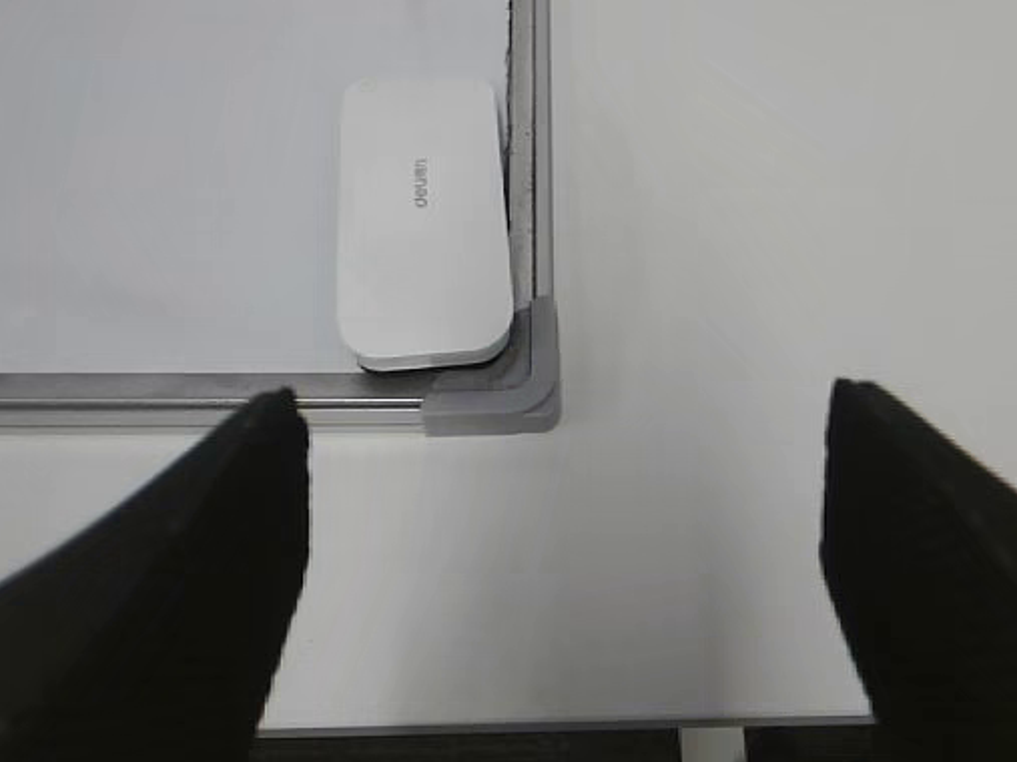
- closest between the blackboard and the eraser: The eraser
- object width the eraser: 6cm
- range the eraser seen at x=422, y=221 to the blackboard seen at x=530, y=3: 14cm
